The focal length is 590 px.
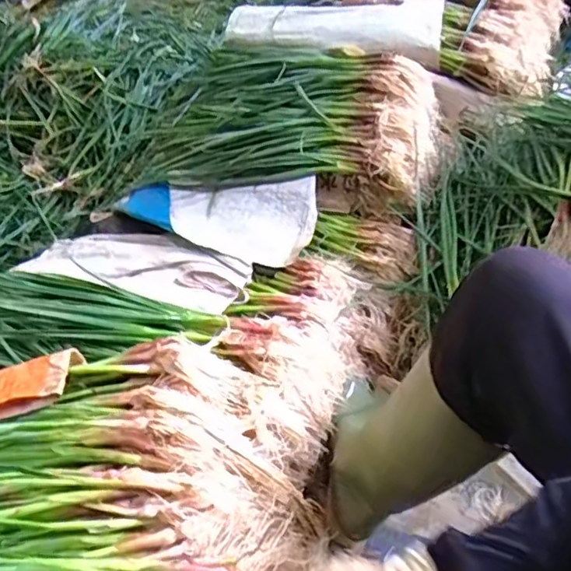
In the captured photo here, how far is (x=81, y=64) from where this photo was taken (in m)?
1.631

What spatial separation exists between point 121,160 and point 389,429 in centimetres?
109.6

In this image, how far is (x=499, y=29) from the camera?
1.338 m

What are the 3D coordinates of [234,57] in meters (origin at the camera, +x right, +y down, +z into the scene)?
(-0.115, -0.514, 1.325)

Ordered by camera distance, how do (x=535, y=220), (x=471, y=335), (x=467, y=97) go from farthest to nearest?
(x=467, y=97), (x=535, y=220), (x=471, y=335)

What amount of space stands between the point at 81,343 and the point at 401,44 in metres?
0.963

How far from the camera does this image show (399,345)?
3.245 feet

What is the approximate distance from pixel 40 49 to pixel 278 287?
1.145 meters

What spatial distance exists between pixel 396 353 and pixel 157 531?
22.44 inches

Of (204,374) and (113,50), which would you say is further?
(113,50)

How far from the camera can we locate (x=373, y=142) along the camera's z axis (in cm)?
109.1

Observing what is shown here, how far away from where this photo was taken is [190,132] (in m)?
1.222

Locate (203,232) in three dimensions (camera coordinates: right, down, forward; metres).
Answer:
(-0.152, -0.097, 1.089)

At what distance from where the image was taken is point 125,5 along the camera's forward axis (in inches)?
73.58

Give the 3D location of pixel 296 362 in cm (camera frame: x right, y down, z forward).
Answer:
(1.5, 10.6, 80.6)

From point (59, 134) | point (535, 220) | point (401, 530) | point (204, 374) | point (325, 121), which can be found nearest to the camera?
point (204, 374)

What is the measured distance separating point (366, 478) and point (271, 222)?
1.739ft

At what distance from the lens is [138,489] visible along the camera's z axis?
0.533m

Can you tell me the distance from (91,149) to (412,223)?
899 millimetres

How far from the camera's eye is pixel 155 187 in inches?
47.45

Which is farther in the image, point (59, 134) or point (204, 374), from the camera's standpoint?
point (59, 134)

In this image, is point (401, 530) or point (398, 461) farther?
point (401, 530)

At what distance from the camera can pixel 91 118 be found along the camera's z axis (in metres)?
1.570
